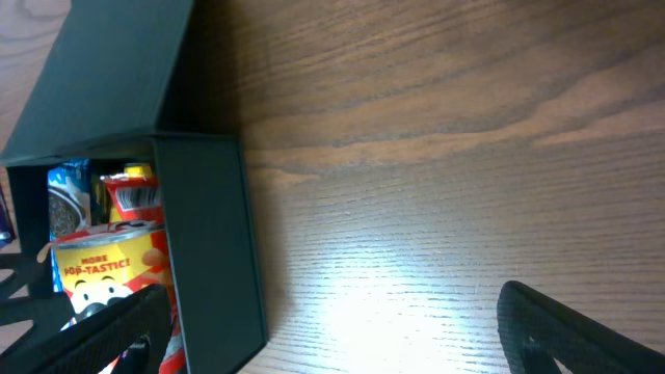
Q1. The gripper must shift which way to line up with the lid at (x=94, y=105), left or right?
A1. left

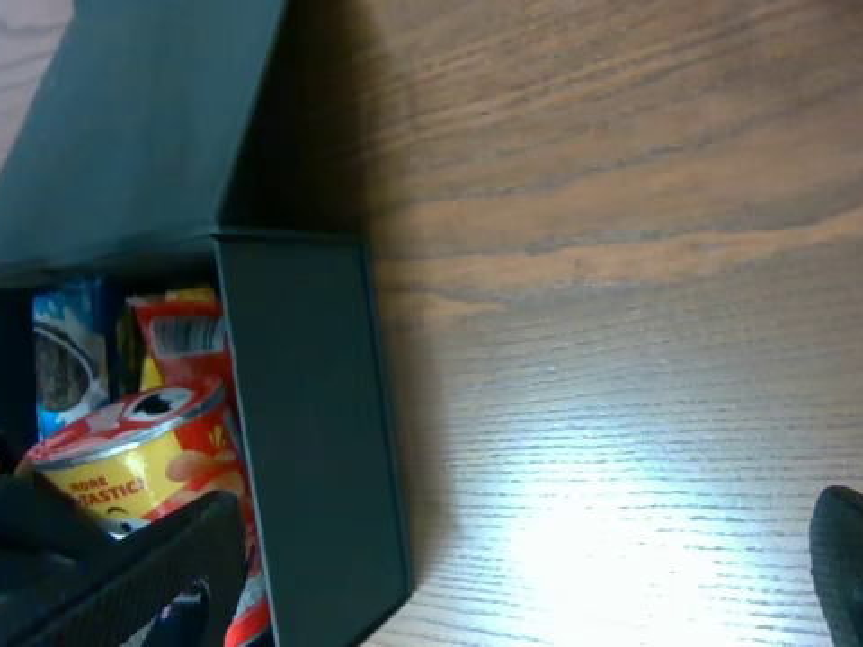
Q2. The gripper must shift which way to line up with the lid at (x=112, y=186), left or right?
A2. left

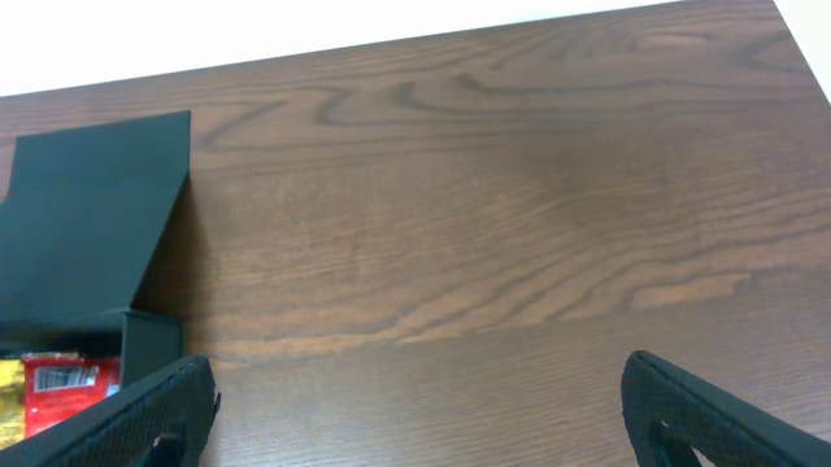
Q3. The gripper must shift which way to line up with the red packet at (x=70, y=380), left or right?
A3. left

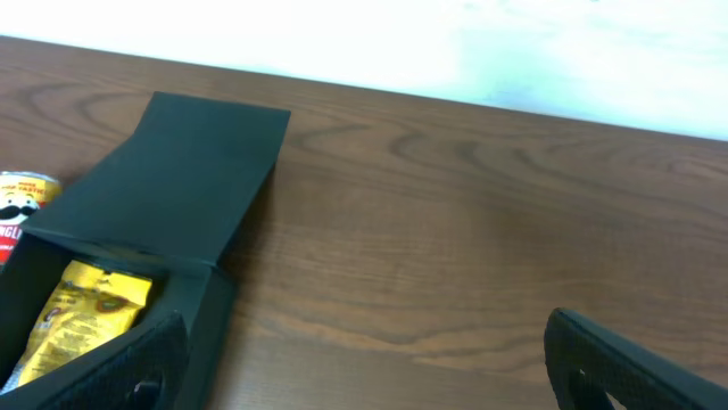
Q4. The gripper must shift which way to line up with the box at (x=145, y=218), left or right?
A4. left

